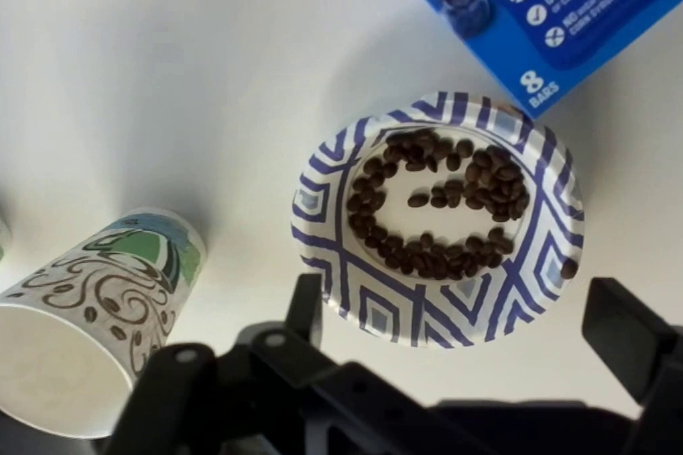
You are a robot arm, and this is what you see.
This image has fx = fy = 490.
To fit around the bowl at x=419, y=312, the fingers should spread 13.6 cm.
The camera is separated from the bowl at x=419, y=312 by 28.1 cm.
